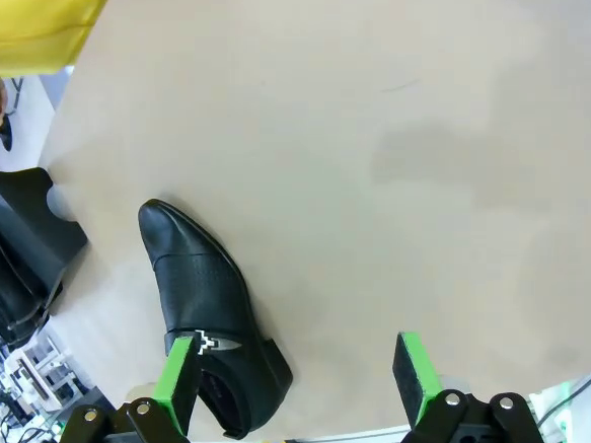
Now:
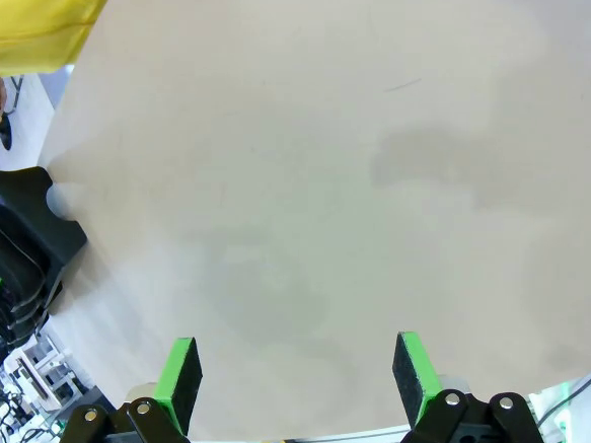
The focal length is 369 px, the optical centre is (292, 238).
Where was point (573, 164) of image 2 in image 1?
[572, 163]
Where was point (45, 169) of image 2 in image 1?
[45, 170]
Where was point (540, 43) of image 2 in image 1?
[539, 42]
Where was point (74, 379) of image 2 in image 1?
[74, 380]
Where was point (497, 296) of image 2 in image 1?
[496, 296]
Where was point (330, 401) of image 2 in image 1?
[331, 402]
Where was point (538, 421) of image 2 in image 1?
[539, 421]
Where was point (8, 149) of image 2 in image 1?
[9, 150]
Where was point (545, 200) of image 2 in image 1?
[544, 199]
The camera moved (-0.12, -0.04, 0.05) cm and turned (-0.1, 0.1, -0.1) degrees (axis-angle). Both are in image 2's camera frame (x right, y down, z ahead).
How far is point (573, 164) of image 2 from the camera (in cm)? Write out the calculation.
In image 1: (572, 163)
Lens distortion: too large to triangulate
Estimated depth ≈ 20.0 cm
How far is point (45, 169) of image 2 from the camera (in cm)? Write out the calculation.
In image 1: (45, 170)
Lens distortion: too large to triangulate
Estimated depth ≈ 51.1 cm
